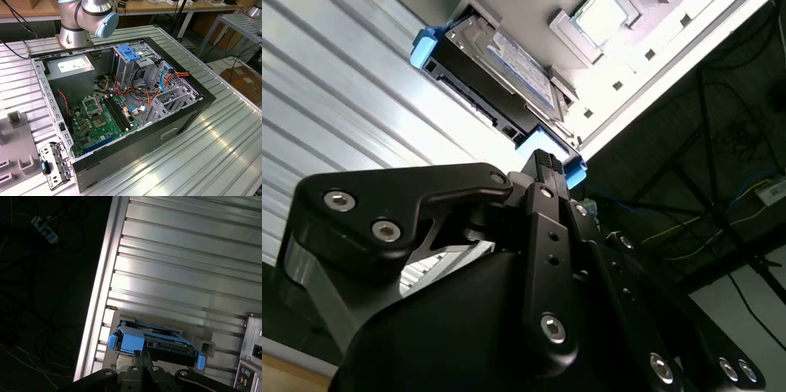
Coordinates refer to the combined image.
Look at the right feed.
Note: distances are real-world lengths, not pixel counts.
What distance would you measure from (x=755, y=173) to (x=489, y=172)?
5.079 feet

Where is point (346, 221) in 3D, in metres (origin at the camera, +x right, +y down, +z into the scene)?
(-0.037, 0.006, 0.068)

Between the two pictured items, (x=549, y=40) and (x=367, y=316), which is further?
(x=549, y=40)

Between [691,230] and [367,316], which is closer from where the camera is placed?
[367,316]

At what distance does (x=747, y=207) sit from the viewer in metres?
1.407

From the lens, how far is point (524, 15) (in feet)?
0.930

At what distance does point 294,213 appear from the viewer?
0.227 feet

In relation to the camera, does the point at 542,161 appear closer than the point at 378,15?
Yes

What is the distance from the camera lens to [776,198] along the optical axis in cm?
136.7

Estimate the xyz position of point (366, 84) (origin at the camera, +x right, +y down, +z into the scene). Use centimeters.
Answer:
(-15.9, -11.2, 32.5)

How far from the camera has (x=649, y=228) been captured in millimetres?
1452

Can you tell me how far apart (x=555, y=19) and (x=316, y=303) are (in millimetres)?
279

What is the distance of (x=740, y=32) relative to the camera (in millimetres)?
1048

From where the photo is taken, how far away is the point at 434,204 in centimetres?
9.1

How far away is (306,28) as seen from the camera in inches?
11.72

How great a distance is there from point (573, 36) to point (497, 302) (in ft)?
0.893

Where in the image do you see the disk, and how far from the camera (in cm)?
(507,70), 19.9 cm

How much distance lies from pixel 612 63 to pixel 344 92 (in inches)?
10.65
